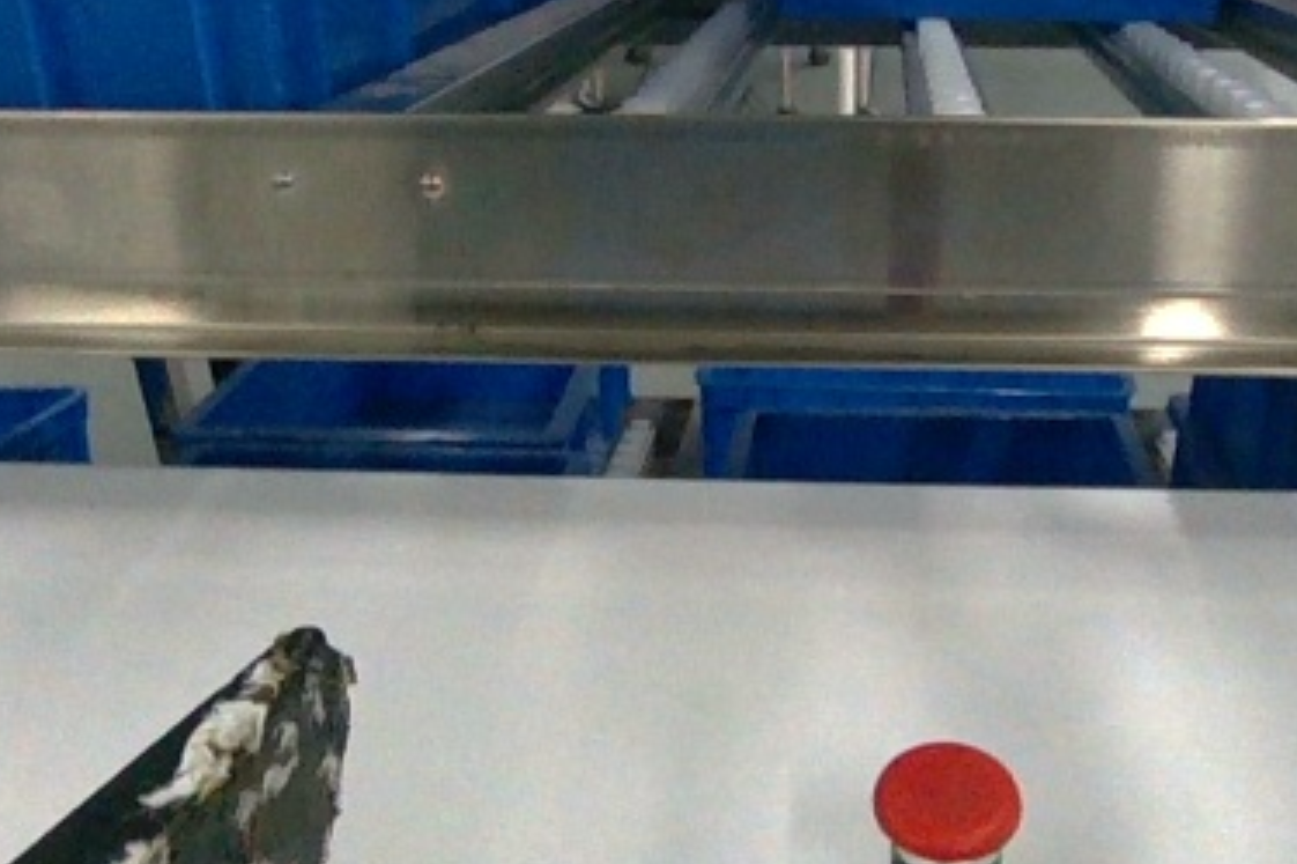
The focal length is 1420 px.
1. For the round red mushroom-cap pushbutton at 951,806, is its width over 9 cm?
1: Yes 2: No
2
